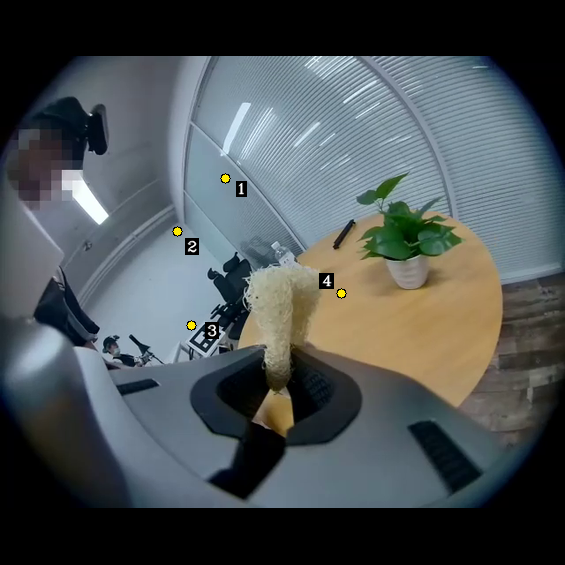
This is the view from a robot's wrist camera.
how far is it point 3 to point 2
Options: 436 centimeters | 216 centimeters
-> 216 centimeters
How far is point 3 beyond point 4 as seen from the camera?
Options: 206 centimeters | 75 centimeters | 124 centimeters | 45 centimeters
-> 206 centimeters
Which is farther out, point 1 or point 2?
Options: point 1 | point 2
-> point 2
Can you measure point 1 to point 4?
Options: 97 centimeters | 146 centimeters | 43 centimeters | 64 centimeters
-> 146 centimeters
